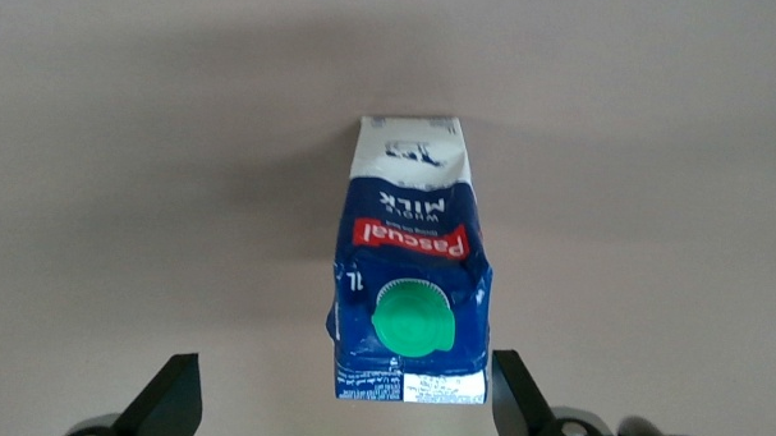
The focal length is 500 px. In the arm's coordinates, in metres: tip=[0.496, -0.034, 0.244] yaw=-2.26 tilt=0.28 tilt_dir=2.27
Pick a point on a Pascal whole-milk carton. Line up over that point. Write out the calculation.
Pascal whole-milk carton: pixel (408, 319)
Going straight down, the gripper lands at: (359, 264)
Error right in the image ~ 0.022 m
Error up in the image ~ -0.017 m
Image right, in the arm's axes = (cos(yaw), sin(yaw)) = (cos(-2.26), sin(-2.26)) = (-0.636, -0.772)
Image up, in the arm's axes = (-sin(yaw), cos(yaw)) = (0.772, -0.636)
Move = error right * image right + error up * image up = 0.022 * (-0.636, -0.772) + (-0.017) * (0.772, -0.636) = (-0.027, -0.006) m
Target = tip + move = (0.496, -0.034) + (-0.027, -0.006) = (0.469, -0.040) m
Distance to move = sqrt((-0.027)**2 + (-0.006)**2) = 0.028 m
Lined up before moving (within 0.02 m)? 0.028 >= 0.02, so no
